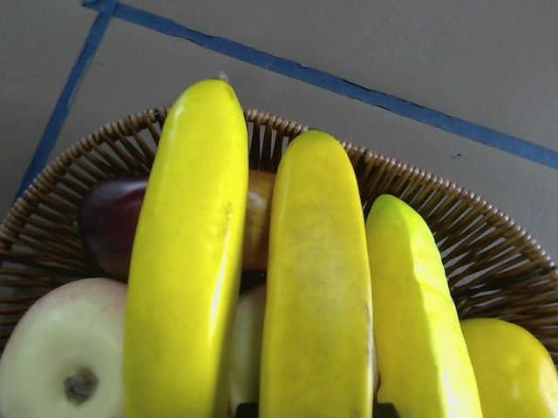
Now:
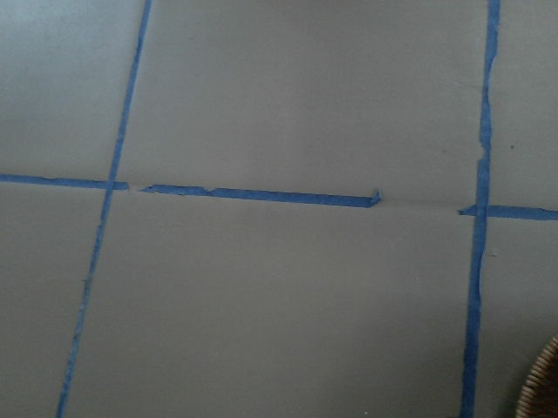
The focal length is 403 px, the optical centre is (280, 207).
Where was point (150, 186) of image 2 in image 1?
out of view
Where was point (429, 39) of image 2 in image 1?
out of view
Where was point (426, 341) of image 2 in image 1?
out of view
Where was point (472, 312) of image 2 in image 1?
[49, 124]
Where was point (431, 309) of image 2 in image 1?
[4, 111]
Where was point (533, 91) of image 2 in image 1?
out of view
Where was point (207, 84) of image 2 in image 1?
out of view
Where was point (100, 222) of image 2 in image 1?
out of view
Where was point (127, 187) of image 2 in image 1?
out of view
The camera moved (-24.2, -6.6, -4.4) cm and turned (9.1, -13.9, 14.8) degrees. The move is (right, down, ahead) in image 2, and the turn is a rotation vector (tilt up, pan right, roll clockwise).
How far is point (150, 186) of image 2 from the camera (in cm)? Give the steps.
In image 1: out of view, so can't triangulate
Estimated depth ≈ 45.6 cm
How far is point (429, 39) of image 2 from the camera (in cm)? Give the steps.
In image 1: out of view, so can't triangulate
Estimated depth ≈ 38.8 cm
